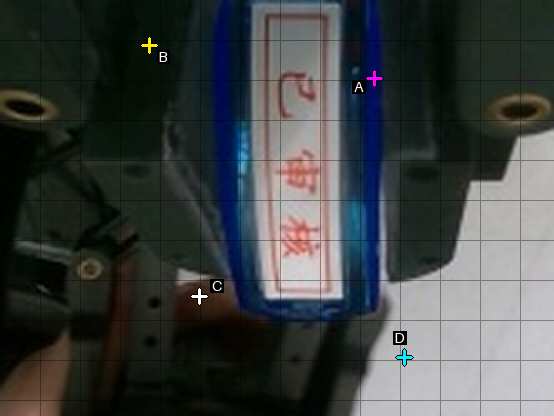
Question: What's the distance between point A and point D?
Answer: Looks like 349 millimeters.

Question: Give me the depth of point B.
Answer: It's about 89 millimeters away.

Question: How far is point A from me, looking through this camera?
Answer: About 88 millimeters.

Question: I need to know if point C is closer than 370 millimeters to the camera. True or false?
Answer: True

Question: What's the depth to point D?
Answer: Maybe 416 millimeters.

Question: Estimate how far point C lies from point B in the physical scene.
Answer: Looks like 143 millimeters.

